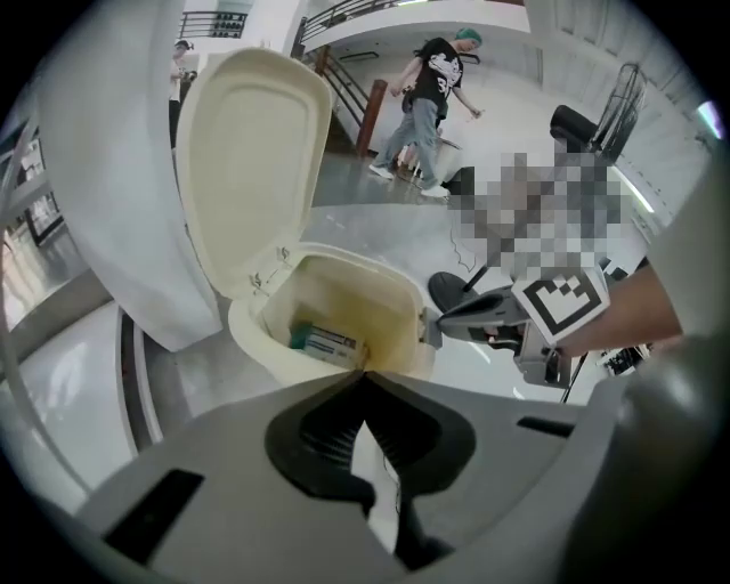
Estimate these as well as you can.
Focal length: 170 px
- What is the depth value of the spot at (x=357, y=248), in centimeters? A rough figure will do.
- About 100 centimeters.
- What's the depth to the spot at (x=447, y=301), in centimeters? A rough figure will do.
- About 86 centimeters.
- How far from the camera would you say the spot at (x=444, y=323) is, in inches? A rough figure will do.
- About 9 inches.
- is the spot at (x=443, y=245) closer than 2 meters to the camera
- Yes.
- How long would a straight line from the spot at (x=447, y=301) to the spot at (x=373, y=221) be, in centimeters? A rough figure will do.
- About 60 centimeters.
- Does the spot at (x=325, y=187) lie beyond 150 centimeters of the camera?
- No.
